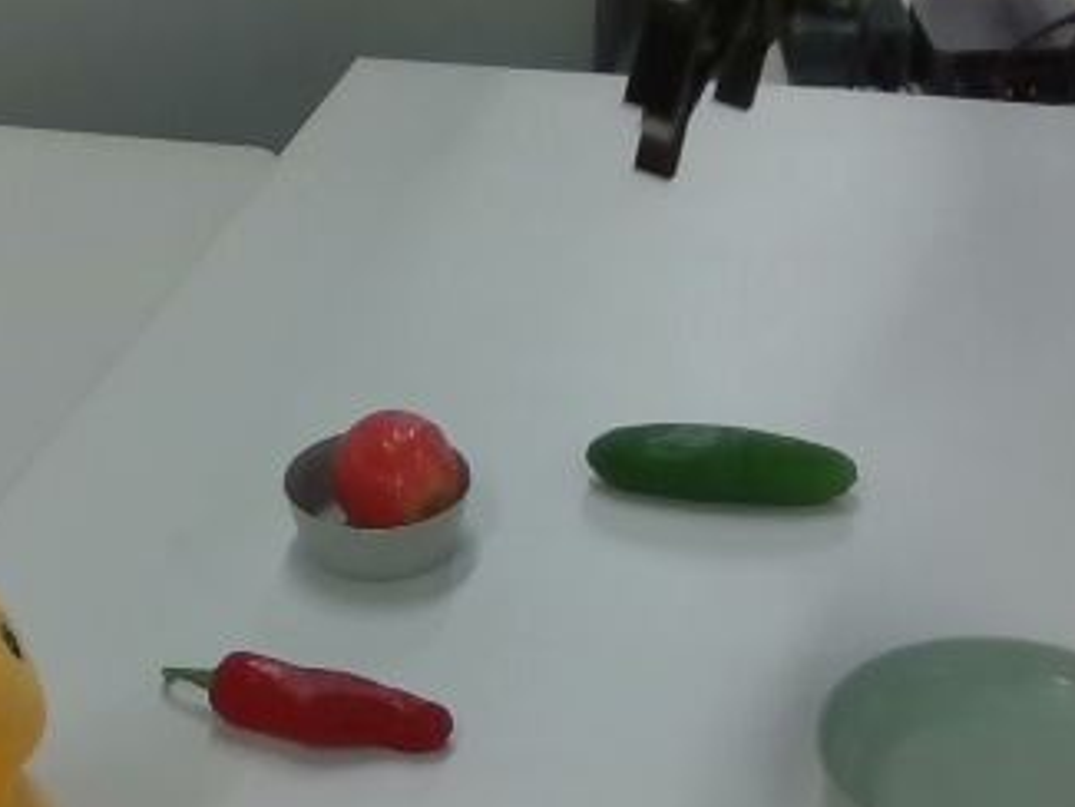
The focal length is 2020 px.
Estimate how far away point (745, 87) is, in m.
1.075
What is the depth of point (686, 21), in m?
0.950
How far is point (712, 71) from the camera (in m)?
0.986
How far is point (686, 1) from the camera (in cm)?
95.0
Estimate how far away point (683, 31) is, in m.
0.953
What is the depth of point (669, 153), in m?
1.017
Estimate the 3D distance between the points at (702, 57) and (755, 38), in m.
0.088
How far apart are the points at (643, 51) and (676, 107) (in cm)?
3.2
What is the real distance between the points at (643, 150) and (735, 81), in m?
0.100
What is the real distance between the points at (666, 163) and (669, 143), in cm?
1.2
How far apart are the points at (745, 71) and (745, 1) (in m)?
0.093
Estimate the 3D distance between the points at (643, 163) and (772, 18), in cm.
10.0
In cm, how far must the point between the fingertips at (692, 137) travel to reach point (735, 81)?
4.6
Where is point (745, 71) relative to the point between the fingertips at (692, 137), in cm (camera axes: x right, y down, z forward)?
3.0, -3.7, 1.0
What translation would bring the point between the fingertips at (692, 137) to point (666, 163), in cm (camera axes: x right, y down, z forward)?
-2.2, 2.3, -3.9
